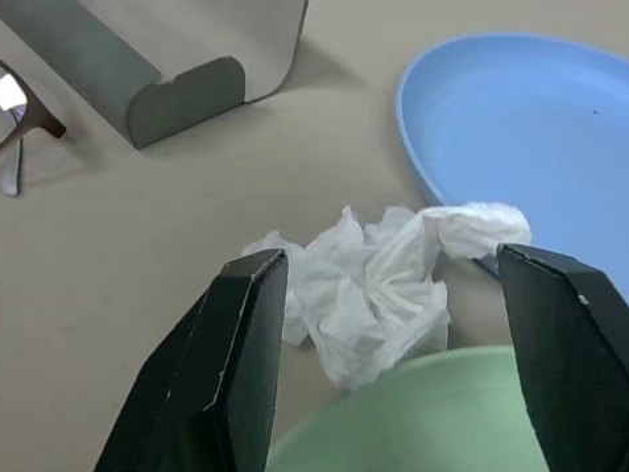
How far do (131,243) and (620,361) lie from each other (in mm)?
150

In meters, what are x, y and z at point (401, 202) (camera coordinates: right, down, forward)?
(0.034, -0.013, 0.203)

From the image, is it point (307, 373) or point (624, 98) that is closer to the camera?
point (307, 373)

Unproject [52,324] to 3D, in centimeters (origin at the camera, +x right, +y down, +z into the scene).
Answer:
(-7.6, 2.6, 15.3)

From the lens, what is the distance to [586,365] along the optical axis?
69mm

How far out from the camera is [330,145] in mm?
219

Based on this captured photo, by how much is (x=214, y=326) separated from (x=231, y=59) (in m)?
0.165

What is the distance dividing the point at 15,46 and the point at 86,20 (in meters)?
0.043

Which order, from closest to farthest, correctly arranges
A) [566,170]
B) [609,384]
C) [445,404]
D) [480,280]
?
[609,384] → [445,404] → [480,280] → [566,170]

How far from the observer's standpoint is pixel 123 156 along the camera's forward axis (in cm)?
19.8

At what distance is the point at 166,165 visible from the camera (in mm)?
199

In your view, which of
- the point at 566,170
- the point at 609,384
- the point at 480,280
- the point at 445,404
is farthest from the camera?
the point at 566,170

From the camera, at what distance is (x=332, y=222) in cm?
19.3

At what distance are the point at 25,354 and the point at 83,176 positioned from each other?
0.070 m

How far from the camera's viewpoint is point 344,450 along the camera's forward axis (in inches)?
5.30

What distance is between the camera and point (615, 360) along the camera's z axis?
0.210ft

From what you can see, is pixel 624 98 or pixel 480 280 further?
pixel 624 98

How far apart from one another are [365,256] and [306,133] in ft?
0.280

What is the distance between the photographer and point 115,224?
0.178 metres

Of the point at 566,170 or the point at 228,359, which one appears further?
the point at 566,170

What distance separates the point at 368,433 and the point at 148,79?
0.486 ft

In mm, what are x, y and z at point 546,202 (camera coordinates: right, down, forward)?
(98, -14, 213)

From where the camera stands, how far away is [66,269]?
6.50 inches
